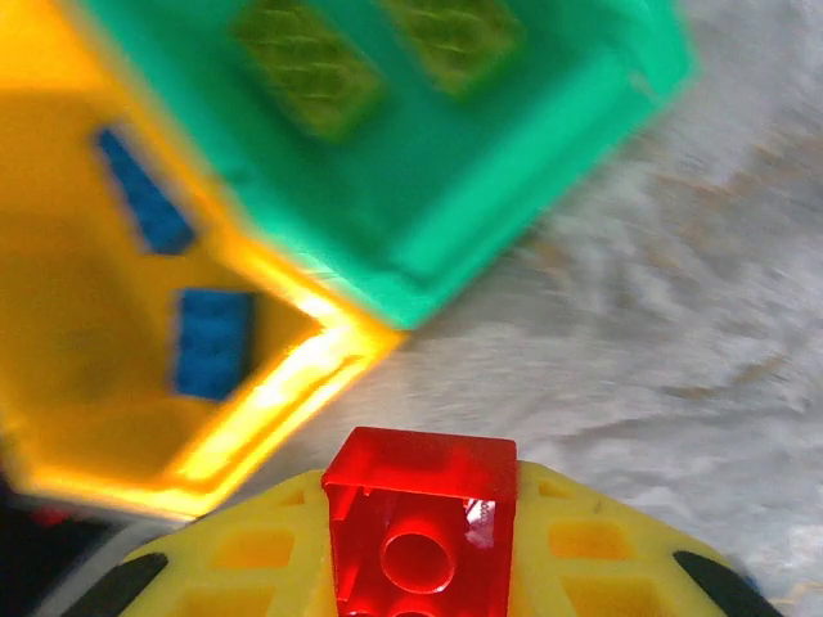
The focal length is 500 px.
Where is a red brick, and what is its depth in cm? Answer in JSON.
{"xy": [421, 494], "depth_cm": 7.8}
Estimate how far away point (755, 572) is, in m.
0.171
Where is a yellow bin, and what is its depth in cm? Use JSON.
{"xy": [77, 386], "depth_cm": 19.5}
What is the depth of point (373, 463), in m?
0.081
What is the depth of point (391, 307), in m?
0.164
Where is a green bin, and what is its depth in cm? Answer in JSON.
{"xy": [426, 219], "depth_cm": 15.5}
